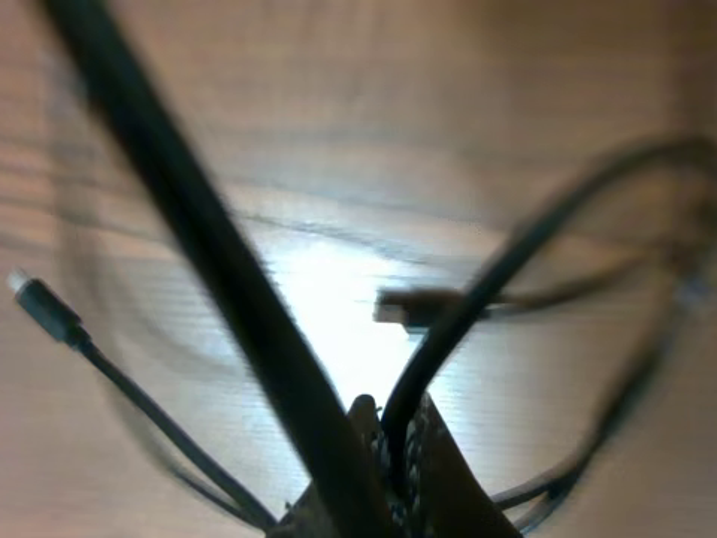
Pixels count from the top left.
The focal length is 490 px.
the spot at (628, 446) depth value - 8.9 in
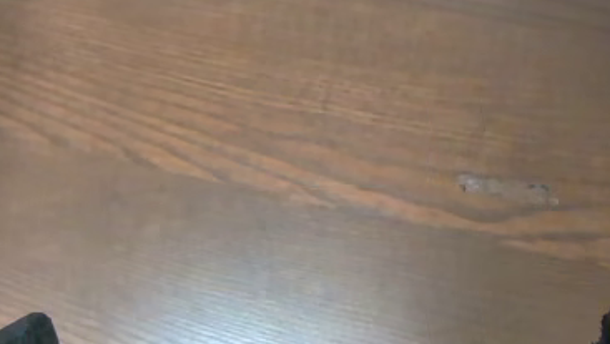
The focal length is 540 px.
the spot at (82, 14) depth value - 21.6 in
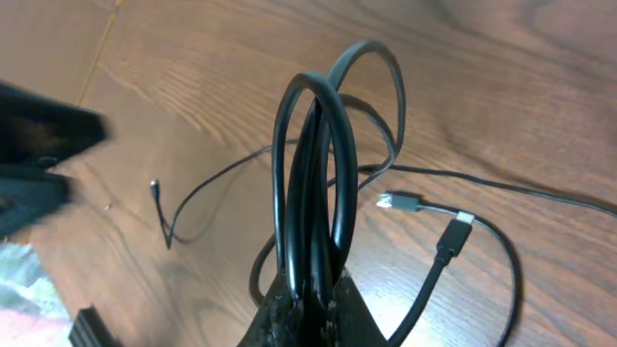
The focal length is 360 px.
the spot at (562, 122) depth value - 11.7 in
